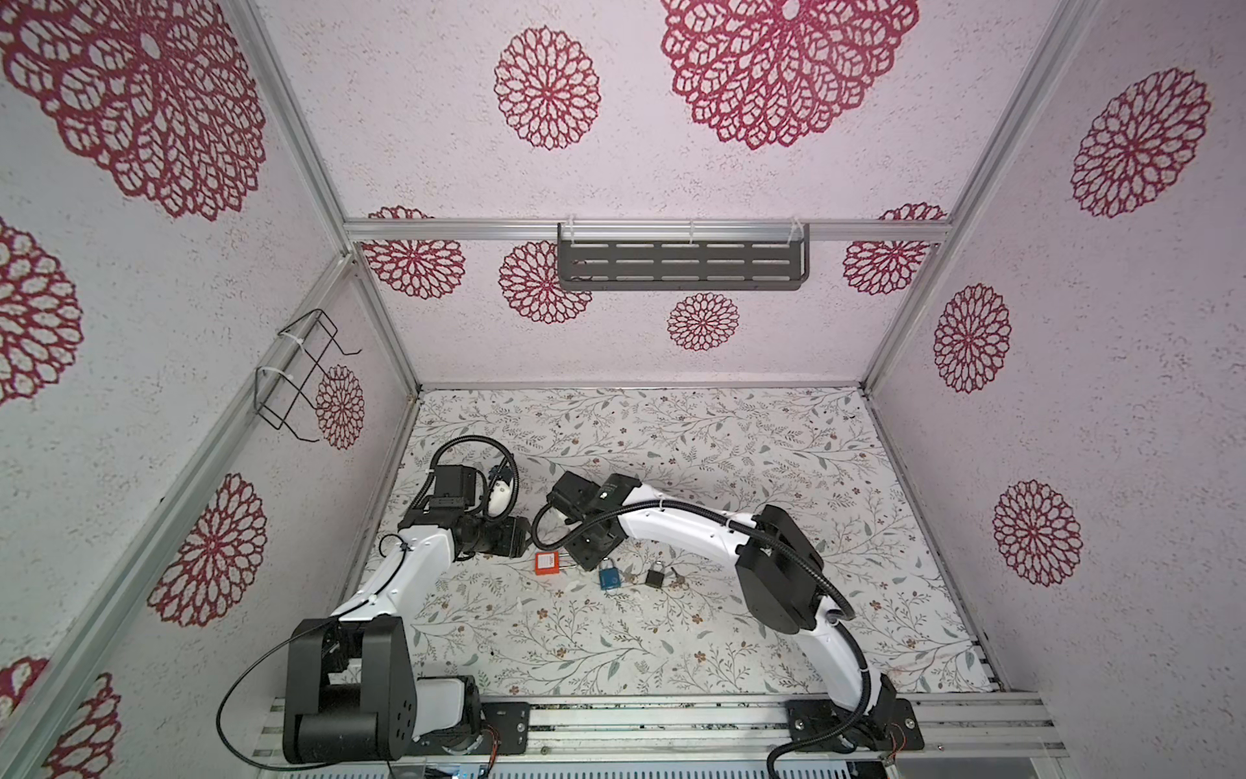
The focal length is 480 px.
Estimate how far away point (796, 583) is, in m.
0.56
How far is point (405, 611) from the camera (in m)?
0.49
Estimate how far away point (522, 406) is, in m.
1.20
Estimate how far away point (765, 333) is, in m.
1.18
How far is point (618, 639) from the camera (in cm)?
84.7
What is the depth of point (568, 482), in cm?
73.3
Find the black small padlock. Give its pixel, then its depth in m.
(656, 580), 0.915 m
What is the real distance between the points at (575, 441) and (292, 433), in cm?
55.4
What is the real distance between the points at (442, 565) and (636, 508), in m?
0.25
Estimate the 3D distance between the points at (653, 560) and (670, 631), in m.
0.14
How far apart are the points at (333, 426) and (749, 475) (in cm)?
86.6
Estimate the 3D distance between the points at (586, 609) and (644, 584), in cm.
11.6
